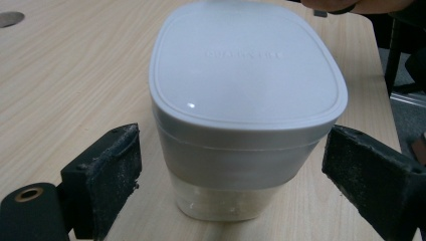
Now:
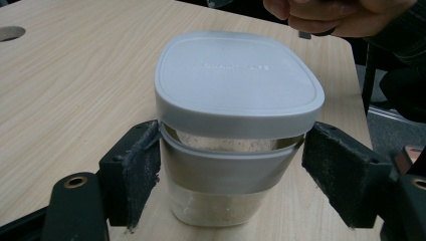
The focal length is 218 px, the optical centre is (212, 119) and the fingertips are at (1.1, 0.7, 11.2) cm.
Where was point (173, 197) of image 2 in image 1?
[176, 191]
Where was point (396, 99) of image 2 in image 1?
out of view
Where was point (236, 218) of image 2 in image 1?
[246, 213]
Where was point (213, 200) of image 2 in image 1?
[221, 194]
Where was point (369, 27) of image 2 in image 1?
[394, 2]
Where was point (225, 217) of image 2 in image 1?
[234, 212]
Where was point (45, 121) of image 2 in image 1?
[45, 108]
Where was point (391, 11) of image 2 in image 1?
out of view
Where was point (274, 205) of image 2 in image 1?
[288, 197]
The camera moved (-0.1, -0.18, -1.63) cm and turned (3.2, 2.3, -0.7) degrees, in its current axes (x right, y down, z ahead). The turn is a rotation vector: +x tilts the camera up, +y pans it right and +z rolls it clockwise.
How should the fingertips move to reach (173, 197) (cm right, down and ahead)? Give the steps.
Match in image 1: (176, 191)
Lens distortion: small
Corrected for the turn = (176, 191) rotated by (-3.2, -2.3, 0.7) degrees = (165, 205)
Disparity in x = 165 - 173 = -8 px, too small to triangulate
Depth by eye ≈ 14.9 cm
Right of the camera = (x - centre x) × depth / focal length = (173 - 212) × 14.9 / 218 = -2.7 cm
Down from the camera = (y - centre y) × depth / focal length = (197 - 119) × 14.9 / 218 = 5.3 cm
From the fingertips = (right, down, depth) - fingertips = (-2.7, 5.3, 14.9) - (1.1, 0.7, 11.2) = (-3.8, 4.6, 3.7) cm
Would the fingertips close on that exact spot? no
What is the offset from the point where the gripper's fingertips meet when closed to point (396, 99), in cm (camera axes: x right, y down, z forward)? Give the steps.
Match in image 1: out of view, so can't triangulate
Depth by eye ≈ 26.2 cm
Right of the camera ≈ 22.4 cm
Down from the camera ≈ -2.4 cm
From the fingertips = (right, down, depth) - fingertips = (22.4, -2.4, 26.2) - (1.1, 0.7, 11.2) = (21.3, -3.1, 15.0) cm
Would the fingertips close on that exact spot? no
